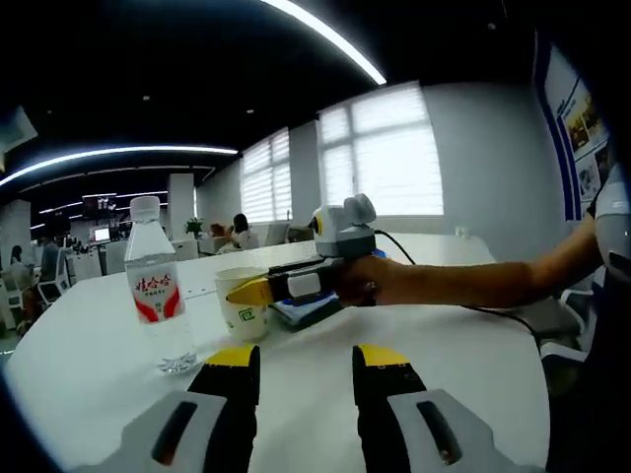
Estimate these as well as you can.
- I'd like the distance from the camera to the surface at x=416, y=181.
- I'd say 2.172 m.
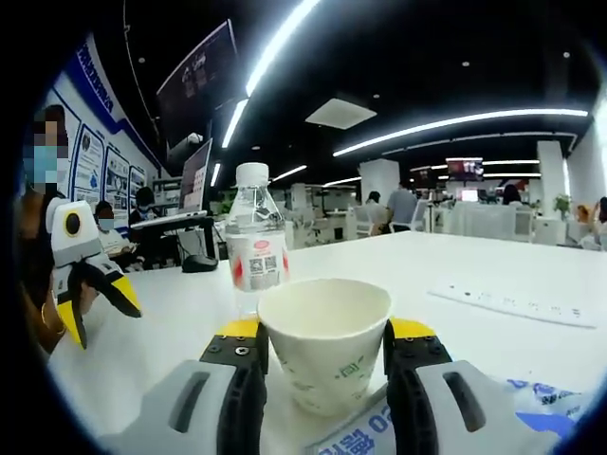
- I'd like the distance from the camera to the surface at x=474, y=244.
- I'd say 0.581 m.
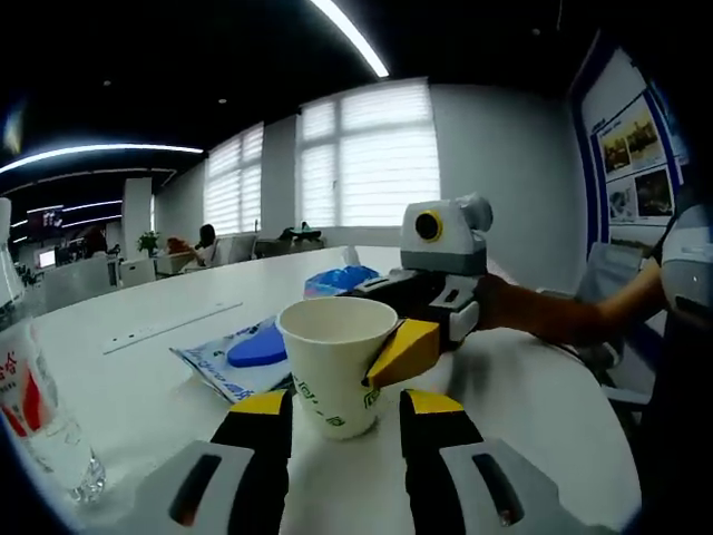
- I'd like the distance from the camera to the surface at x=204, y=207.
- I'd say 3.897 m.
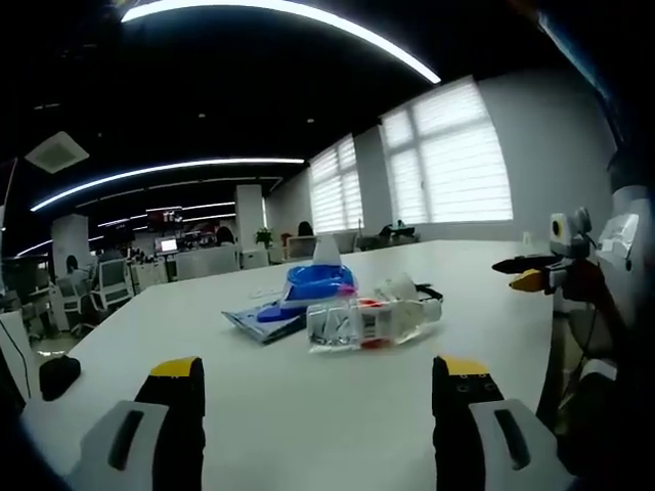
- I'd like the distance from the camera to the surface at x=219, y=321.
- I'd say 0.389 m.
